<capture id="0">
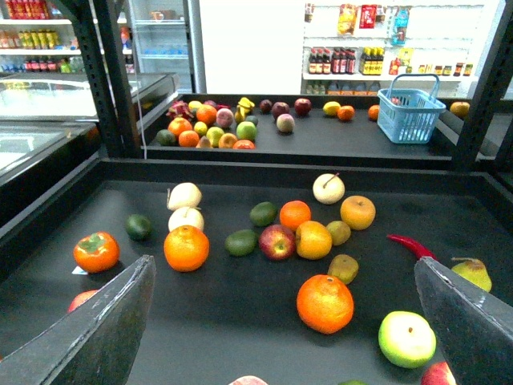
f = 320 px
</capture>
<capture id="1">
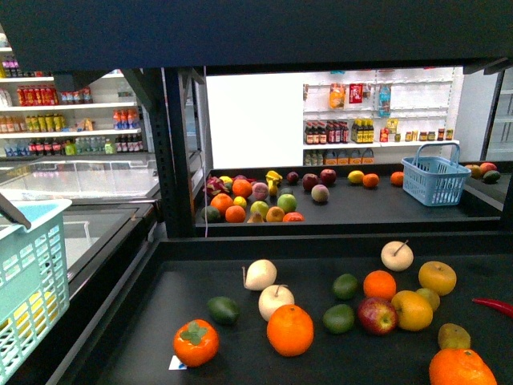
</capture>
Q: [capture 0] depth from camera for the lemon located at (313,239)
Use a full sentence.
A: The photo places the lemon located at (313,239) at a depth of 27.8 in.
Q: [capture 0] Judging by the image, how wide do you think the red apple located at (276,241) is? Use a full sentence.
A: Width-wise, the red apple located at (276,241) comes in at 3.1 in.
